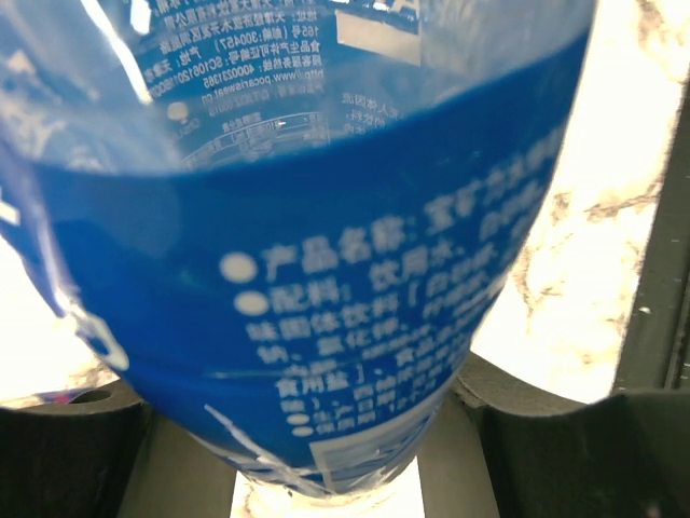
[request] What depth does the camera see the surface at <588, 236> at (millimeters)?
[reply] The camera is 307 mm from the surface at <588, 236>.
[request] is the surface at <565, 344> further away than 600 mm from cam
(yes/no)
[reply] no
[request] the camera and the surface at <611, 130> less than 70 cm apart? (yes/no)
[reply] yes
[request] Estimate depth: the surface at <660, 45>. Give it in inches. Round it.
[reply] I'd say 13 in.
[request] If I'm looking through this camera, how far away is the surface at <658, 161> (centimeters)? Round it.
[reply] The camera is 31 cm from the surface at <658, 161>.
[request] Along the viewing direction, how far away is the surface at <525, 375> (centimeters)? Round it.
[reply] The depth is 30 cm.
